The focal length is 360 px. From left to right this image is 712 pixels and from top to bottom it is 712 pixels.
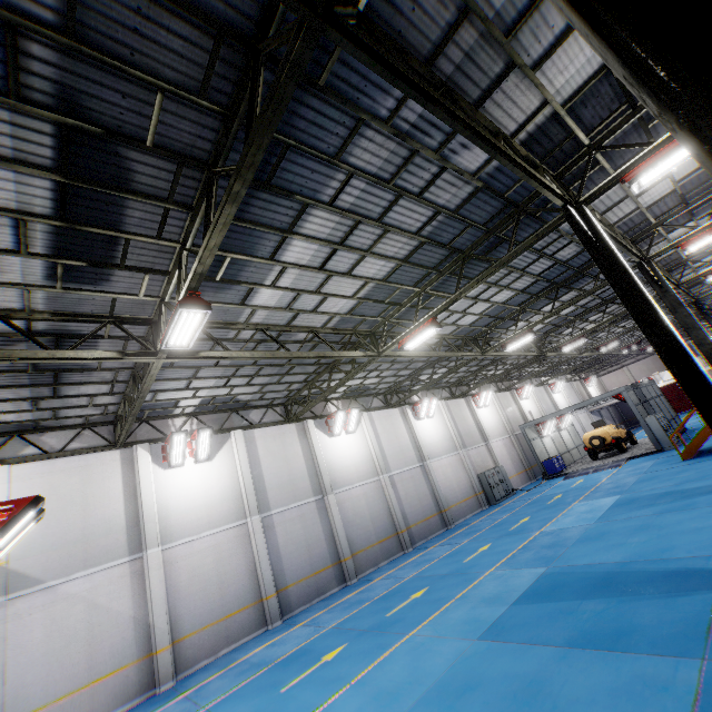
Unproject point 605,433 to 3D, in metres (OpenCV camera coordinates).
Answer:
(18.91, 5.85, 26.95)

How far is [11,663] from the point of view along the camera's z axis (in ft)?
32.6

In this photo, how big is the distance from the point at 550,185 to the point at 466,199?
71.8 inches

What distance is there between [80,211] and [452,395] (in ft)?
87.0

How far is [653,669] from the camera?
204 inches

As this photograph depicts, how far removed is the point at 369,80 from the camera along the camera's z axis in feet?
18.0

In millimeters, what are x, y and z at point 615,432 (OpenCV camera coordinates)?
(20317, 5960, 27844)

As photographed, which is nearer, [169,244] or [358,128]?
[358,128]

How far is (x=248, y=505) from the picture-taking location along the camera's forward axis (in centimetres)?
1539

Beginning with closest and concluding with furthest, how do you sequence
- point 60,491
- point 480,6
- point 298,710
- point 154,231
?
point 480,6 → point 154,231 → point 298,710 → point 60,491

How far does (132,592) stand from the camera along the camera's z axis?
39.7 feet

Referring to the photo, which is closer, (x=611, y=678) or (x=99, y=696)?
(x=611, y=678)

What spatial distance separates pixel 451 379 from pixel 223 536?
19.0 meters

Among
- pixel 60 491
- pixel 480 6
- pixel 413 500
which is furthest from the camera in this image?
pixel 413 500

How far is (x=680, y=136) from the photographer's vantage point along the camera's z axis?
5.15 ft

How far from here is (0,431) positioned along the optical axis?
472 inches

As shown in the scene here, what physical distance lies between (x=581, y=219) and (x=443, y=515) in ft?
62.0

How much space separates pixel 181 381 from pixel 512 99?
1249 centimetres

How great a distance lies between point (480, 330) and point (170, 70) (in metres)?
16.8

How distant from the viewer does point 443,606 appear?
10125mm

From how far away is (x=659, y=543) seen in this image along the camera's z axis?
934 centimetres

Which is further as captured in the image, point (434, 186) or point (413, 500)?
point (413, 500)

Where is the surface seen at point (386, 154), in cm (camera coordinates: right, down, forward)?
(59, -387, 682)
